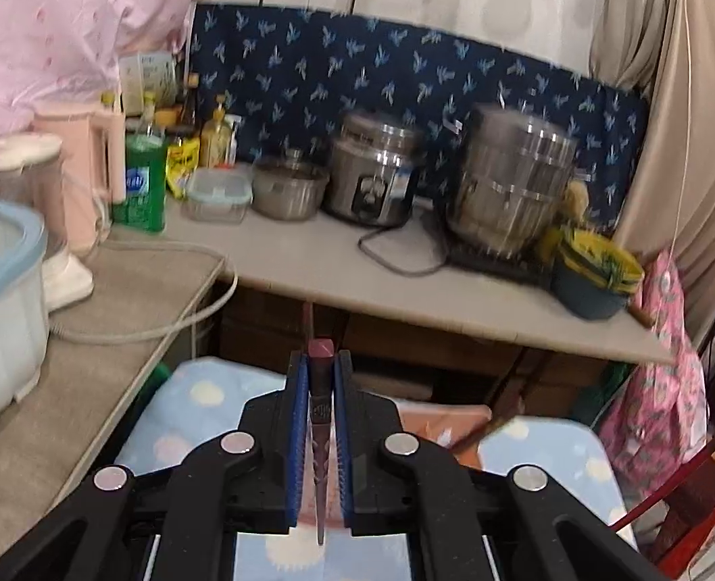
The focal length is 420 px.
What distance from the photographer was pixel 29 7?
1.276 feet

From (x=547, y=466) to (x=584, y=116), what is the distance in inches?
40.95

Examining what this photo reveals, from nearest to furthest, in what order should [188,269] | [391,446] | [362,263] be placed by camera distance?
1. [391,446]
2. [188,269]
3. [362,263]

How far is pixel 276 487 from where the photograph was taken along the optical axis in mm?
71

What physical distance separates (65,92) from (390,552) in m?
0.934

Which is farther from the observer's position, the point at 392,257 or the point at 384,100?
the point at 384,100

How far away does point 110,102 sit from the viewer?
2.587ft

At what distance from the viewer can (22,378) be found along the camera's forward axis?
32.0cm

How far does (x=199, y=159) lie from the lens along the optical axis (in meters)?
1.010

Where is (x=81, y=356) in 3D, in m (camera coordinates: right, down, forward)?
(-0.340, 0.090, 0.431)

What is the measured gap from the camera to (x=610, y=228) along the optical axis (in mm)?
1120

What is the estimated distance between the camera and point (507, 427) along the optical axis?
0.589 m

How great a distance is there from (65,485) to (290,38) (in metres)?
1.171

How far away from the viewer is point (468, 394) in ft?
3.777

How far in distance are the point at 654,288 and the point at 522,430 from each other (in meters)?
0.787

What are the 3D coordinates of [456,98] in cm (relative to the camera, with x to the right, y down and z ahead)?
(29.4, -54.2, 107.9)

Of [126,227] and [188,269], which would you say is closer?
[188,269]

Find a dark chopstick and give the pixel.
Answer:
(321, 465)
